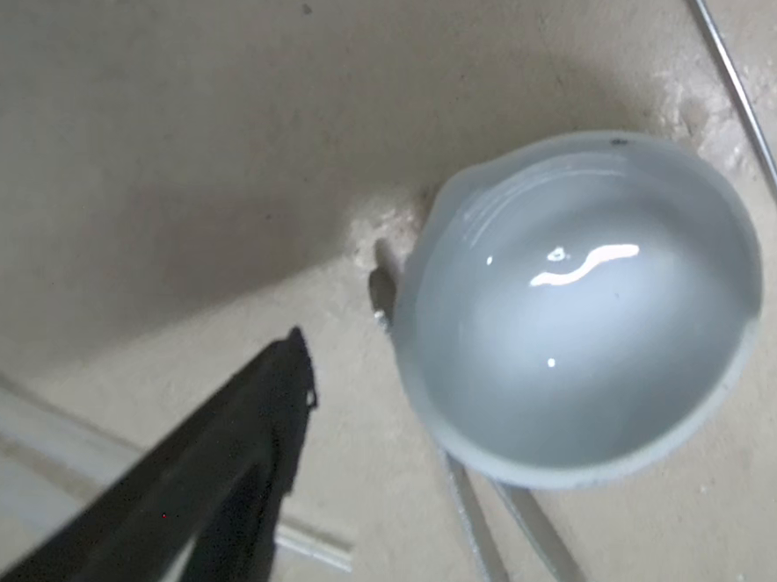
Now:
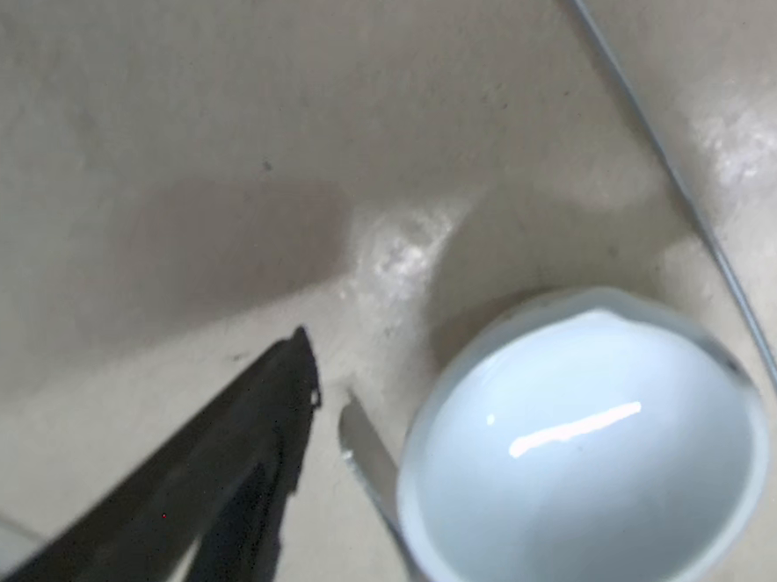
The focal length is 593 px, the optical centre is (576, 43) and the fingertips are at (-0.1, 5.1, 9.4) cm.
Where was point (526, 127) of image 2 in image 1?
out of view
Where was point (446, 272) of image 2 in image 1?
[482, 129]
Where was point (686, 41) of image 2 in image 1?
out of view
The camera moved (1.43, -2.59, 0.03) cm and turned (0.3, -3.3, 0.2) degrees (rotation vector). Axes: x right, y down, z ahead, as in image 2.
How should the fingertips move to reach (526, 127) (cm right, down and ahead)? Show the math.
In image 1: out of view, so can't triangulate
Estimated depth ≈ 11.2 cm
Right of the camera = (x − centre x) × depth ÷ focal length = (526 − 576) × 11.2 ÷ 593 = -0.9 cm
Down from the camera = (y − centre y) × depth ÷ focal length = (127 − 43) × 11.2 ÷ 593 = 1.6 cm
From the fingertips = (right, down, depth) − fingertips = (-0.9, 1.6, 11.2) − (-0.1, 5.1, 9.4) = (-0.8, -3.5, 1.8) cm
Is that point where the fingertips would close? no
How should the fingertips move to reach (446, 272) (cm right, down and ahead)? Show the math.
In image 1: (482, 129)
Lens distortion: small
Corrected for the turn = (482, 129) rotated by (-0.3, 3.3, -0.2) degrees = (517, 132)
Disparity in y = 132 − 272 = -140 px
Pixels from centre = 132 − 43 = 89 px
Depth = (focal length × move down − pixels from centre × move ahead) ÷ disparity = (593 × (-2.59) − 89 × 0.03) ÷ (-140) = (-1535.87 − 2.67) ÷ (-140) = -1538.54 ÷ (-140) = 11.0 cm
Right of the camera ≈ -2.4 cm
Down from the camera ≈ 4.0 cm
From the fingertips = (right, down, depth) − fingertips = (-2.4, 4.0, 11.0) − (-0.1, 5.1, 9.4) = (-2.3, -1.1, 1.6) cm
Is that point where the fingertips would close? no
